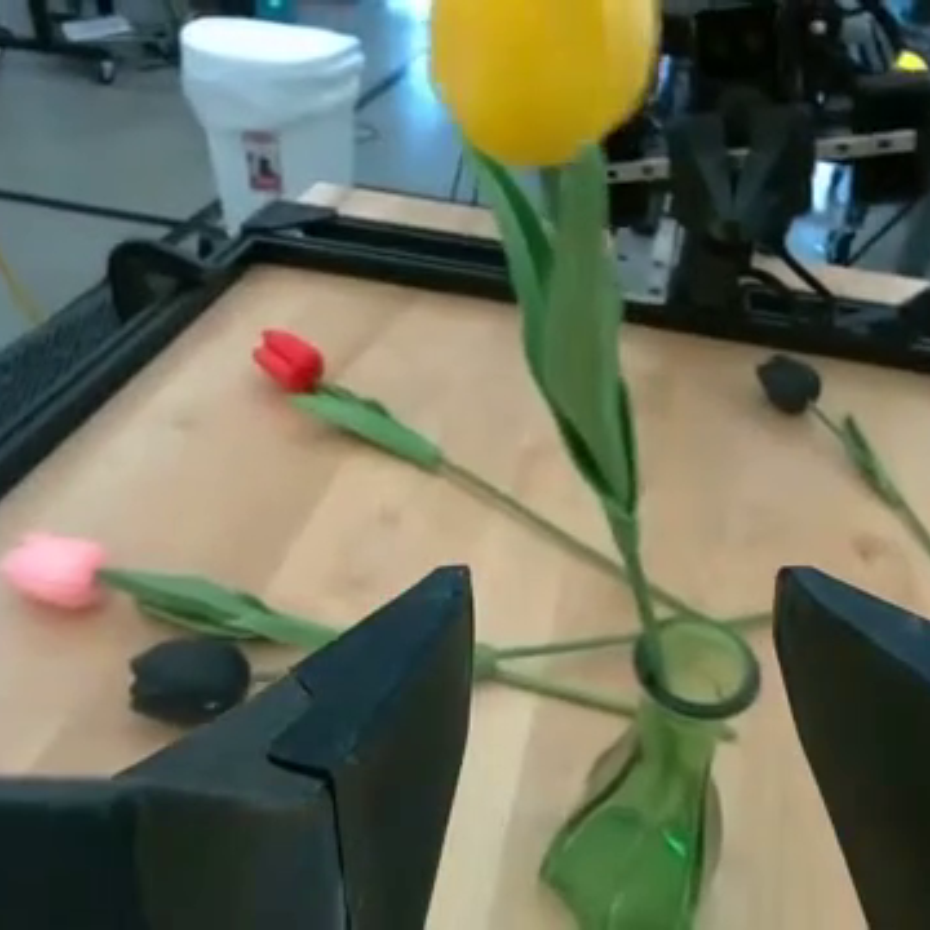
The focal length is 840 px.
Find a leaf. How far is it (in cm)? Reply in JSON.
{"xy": [347, 412], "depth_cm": 51.0}
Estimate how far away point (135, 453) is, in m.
0.481
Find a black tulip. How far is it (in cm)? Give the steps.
Location: (192, 672)
Opposite edges: (133, 682), (249, 682)
Apparent span = 249 - 133 = 116 px
Real span ≈ 4.4 cm
Distance from the camera = focal length * real span / apparent span = 840 * 4.4 / 116 = 31.9 cm
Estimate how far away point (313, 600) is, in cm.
40.9
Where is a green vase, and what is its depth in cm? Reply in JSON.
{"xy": [629, 866], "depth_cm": 28.5}
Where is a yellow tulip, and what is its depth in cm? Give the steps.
Location: (541, 63)
Opposite edges: (437, 83), (649, 83)
Apparent span = 649 - 437 = 212 px
Real span ≈ 3.0 cm
Distance from the camera = focal length * real span / apparent span = 840 * 3.0 / 212 = 11.9 cm
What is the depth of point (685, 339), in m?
0.653
